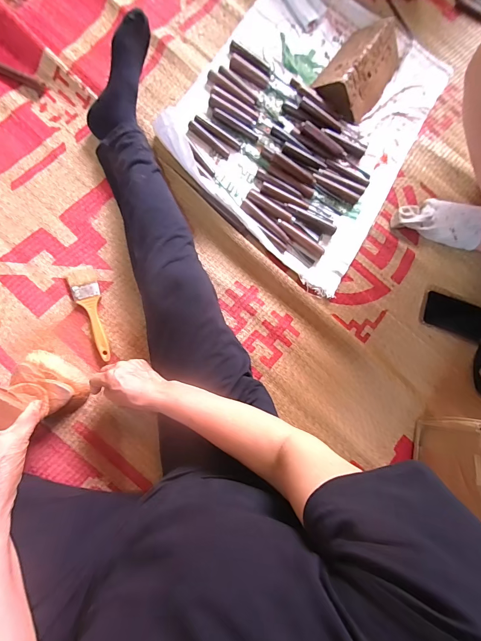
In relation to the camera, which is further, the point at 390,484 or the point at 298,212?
the point at 298,212

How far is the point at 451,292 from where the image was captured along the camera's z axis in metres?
0.671

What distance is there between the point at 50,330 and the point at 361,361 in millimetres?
589

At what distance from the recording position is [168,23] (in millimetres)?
653

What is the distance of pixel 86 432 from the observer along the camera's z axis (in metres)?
0.538

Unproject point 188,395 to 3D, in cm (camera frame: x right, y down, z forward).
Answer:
(-7.3, 10.7, 44.2)

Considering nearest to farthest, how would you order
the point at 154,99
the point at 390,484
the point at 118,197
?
the point at 390,484 → the point at 118,197 → the point at 154,99

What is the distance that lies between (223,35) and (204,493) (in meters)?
0.873

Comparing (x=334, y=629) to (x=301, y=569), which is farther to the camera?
(x=301, y=569)

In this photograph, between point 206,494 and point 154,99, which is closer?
point 206,494

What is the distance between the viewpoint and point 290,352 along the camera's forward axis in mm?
607

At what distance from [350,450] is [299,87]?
29.74 inches

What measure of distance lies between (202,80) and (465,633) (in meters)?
0.825

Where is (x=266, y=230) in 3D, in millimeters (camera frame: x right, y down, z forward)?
(53, -181, 625)

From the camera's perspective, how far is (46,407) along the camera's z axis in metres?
0.474

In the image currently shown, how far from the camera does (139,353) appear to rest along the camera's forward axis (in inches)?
22.56

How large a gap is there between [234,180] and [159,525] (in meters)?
0.594

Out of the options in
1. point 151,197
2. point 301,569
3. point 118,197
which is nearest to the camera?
point 301,569

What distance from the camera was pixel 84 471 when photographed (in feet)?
1.729

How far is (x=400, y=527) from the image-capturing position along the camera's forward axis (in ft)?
0.622

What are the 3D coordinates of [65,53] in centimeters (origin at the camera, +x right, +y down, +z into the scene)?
(-34.8, -53.3, 61.3)

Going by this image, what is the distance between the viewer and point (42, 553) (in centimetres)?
40.7

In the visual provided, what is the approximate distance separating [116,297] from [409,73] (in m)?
0.819
